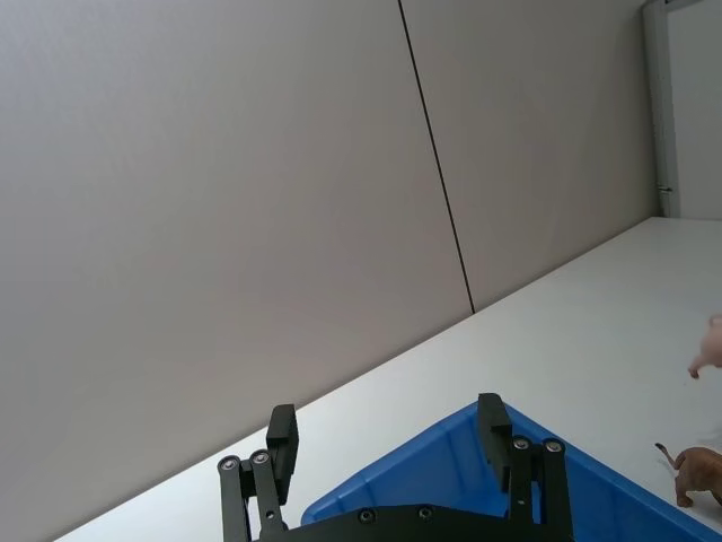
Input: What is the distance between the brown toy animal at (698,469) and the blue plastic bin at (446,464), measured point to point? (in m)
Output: About 0.162 meters apart.
